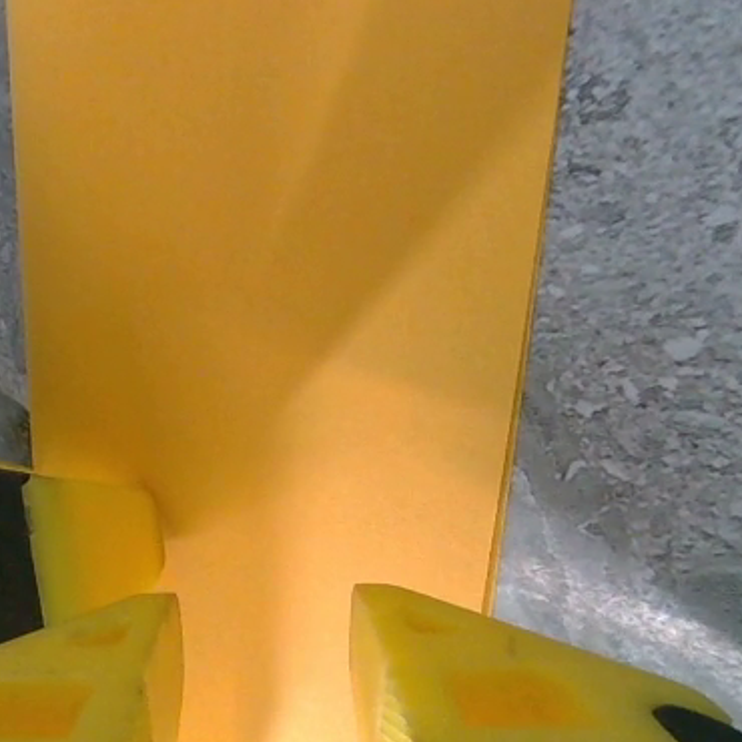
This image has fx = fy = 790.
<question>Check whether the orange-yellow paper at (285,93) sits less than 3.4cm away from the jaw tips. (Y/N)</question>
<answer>N</answer>
